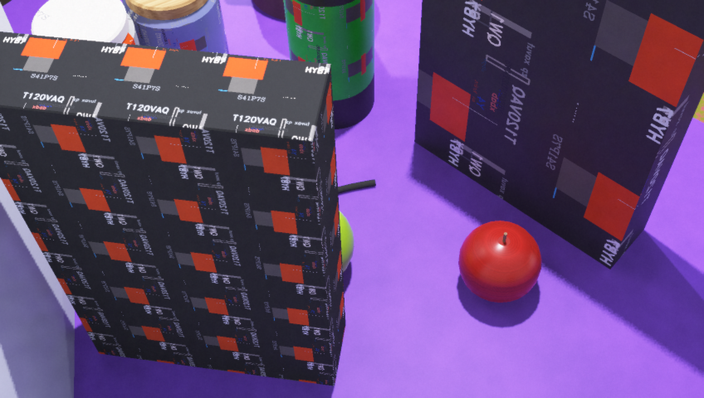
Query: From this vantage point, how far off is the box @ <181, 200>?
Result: 508 millimetres
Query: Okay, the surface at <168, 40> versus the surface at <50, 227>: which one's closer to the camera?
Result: the surface at <50, 227>
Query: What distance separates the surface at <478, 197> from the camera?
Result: 785 millimetres
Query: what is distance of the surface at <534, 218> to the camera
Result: 768 millimetres
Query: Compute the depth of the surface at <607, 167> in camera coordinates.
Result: 660 millimetres
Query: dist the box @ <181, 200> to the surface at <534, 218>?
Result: 362 millimetres
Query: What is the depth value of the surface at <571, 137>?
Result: 666 millimetres
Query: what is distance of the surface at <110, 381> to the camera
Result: 691 millimetres
